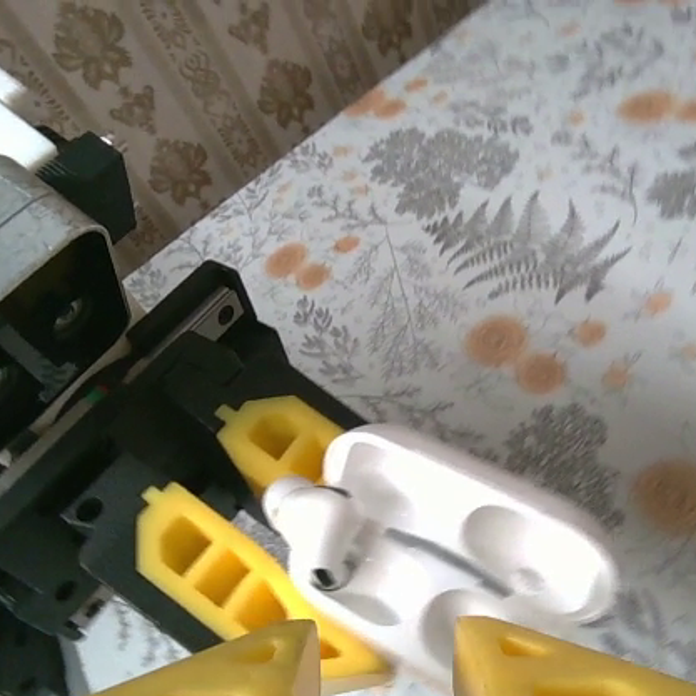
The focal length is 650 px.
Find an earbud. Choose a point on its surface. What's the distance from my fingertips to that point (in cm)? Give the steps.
Where the fingertips would meet: pixel (387, 648), depth ≈ 9.3 cm
Earbud: pixel (319, 521), depth ≈ 12.7 cm
Forward = object depth - fingertip depth = 12.7 - 9.3 = 3.4 cm
Right of the fingertips ≈ -1.3 cm
Down from the fingertips ≈ -1.2 cm
Distance = √(forward² + right² + down²) = √(3.4² + (-1.3)² + (-1.2)²) = 3.8 cm
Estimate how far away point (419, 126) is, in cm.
59.1
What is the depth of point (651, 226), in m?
0.421
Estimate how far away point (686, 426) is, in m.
0.335
